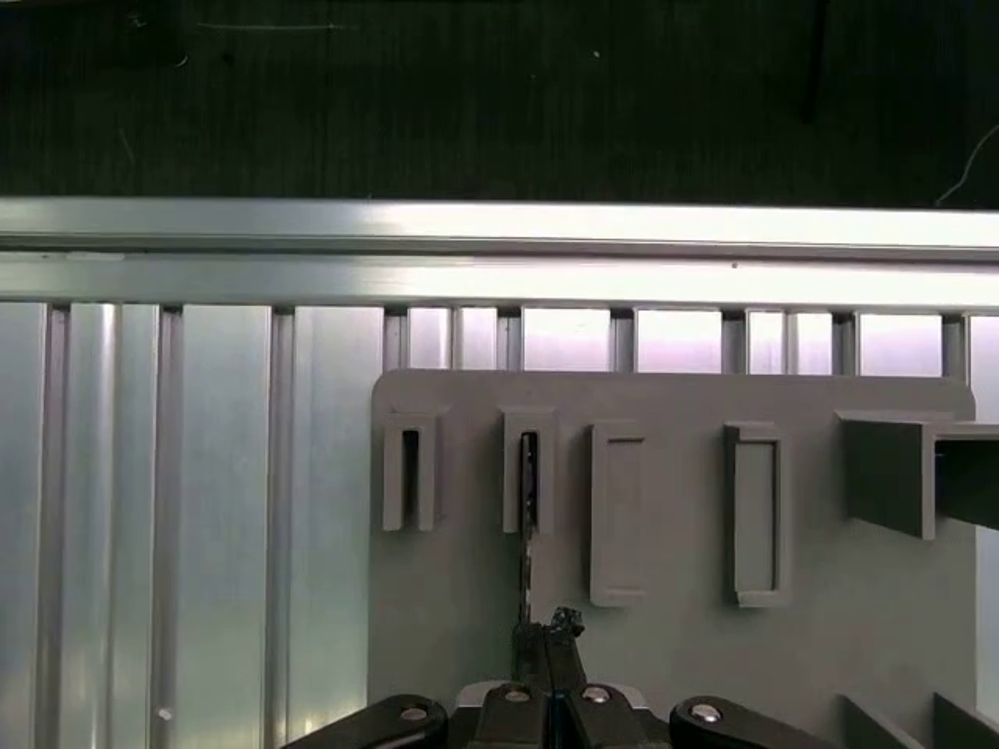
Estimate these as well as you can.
How long is the grey holder block @ x=757, y=464 in actual size (inches)? 2.3 inches.
How far should the jaws open to grab the grey holder block @ x=757, y=464 (inches)? 0.8 inches.
Please report the distance between the lens and the grey holder block @ x=757, y=464. Give it in inches. 7.9 inches.
